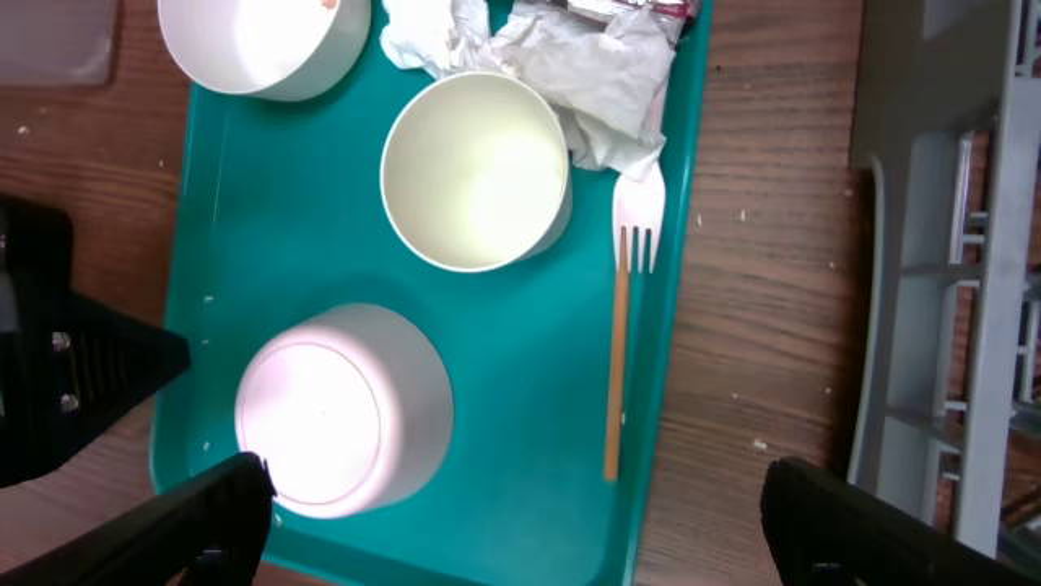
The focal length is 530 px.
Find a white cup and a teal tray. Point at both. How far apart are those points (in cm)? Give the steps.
White cup: at (272, 49), depth ~ 32.1 cm
Teal tray: at (290, 251), depth ~ 32.2 cm
Offset in the image plane ~ 12.4 cm
Depth offset = 32.2 - 32.1 = 0.1 cm
Straight-line distance = sqrt(offset in the image plane**2 + depth offset**2) = sqrt(12.4**2 + 0.1**2) = 12.4 cm
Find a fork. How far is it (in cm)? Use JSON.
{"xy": [638, 214], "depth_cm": 25.7}
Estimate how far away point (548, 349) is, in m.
0.281
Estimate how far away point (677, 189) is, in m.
0.253
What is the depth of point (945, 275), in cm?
17.3
